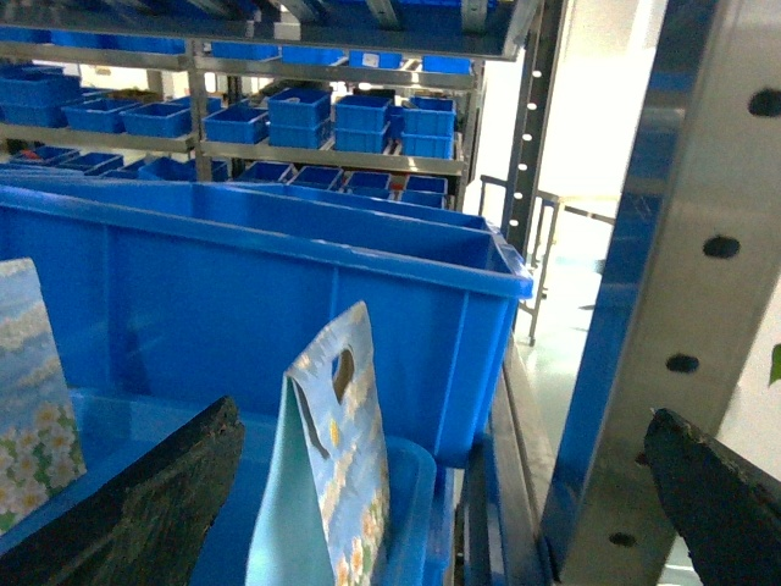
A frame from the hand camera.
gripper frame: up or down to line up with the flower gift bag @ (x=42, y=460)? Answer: down
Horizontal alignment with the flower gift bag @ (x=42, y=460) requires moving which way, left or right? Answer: left
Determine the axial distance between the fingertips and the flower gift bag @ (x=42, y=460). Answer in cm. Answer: 13.9 centimetres
